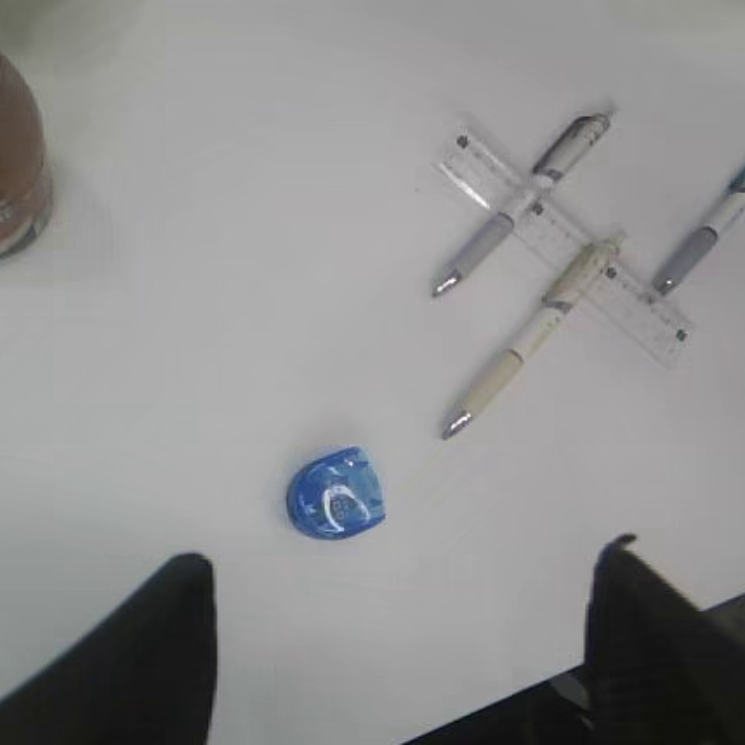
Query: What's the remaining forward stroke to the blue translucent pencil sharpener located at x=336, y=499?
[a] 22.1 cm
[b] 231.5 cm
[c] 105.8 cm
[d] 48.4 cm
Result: [a] 22.1 cm
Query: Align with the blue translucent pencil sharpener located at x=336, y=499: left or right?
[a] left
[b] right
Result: [a] left
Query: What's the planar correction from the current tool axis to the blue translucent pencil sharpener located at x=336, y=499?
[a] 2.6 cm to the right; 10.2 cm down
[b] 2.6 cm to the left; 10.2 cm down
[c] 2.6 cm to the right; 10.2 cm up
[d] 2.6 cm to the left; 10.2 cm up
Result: [b] 2.6 cm to the left; 10.2 cm down
